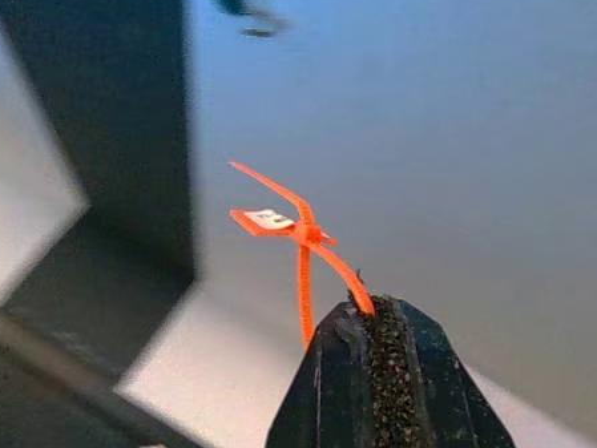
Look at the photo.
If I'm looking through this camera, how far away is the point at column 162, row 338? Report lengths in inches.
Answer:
35.4 in
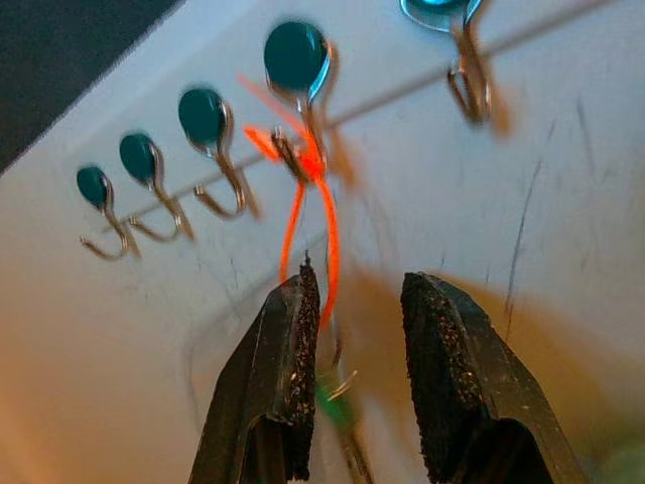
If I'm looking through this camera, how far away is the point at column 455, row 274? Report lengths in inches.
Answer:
4.3 in
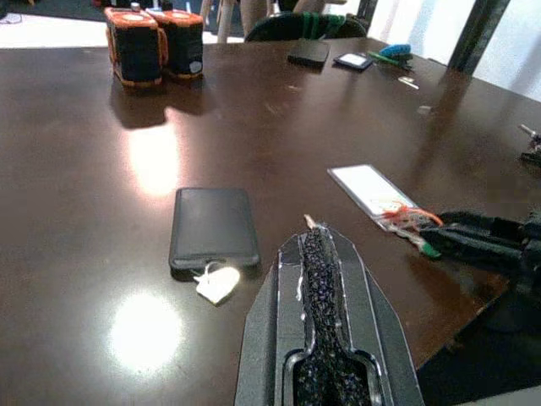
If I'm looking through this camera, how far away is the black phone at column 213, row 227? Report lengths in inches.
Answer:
11.3 in
